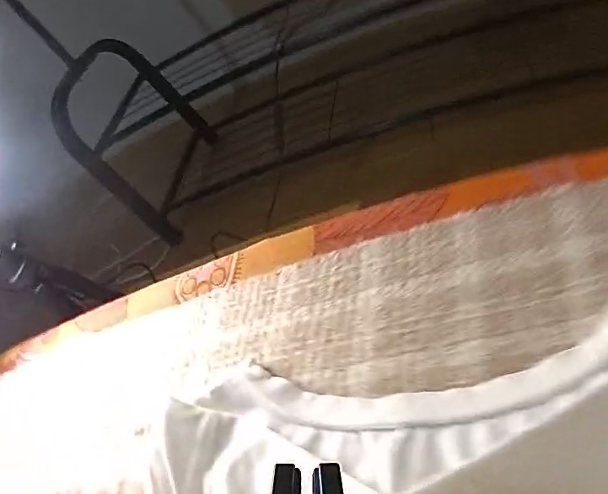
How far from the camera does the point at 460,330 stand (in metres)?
0.194

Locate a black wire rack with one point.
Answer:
(232, 112)

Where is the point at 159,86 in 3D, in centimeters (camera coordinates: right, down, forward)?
(-29.7, -34.6, 103.0)

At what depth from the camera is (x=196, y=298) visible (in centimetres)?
30.0

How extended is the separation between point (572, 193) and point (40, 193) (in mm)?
1732

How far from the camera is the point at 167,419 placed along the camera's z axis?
236 millimetres

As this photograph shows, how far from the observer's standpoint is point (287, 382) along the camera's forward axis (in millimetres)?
219

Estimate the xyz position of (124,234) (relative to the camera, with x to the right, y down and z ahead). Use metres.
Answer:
(-0.400, -0.037, 1.120)

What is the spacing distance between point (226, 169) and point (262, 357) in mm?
822

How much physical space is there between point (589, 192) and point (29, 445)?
1.257 feet

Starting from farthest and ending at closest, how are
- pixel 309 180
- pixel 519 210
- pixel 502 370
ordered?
pixel 309 180, pixel 519 210, pixel 502 370

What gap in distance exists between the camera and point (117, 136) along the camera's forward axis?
86.8cm

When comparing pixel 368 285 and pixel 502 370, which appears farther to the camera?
pixel 368 285

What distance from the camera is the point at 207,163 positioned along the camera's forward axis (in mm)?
1084

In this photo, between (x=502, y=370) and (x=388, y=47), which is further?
(x=388, y=47)

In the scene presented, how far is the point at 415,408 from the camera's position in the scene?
0.592ft

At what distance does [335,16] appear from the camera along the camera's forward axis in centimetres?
71.1

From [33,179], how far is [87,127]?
70.6cm
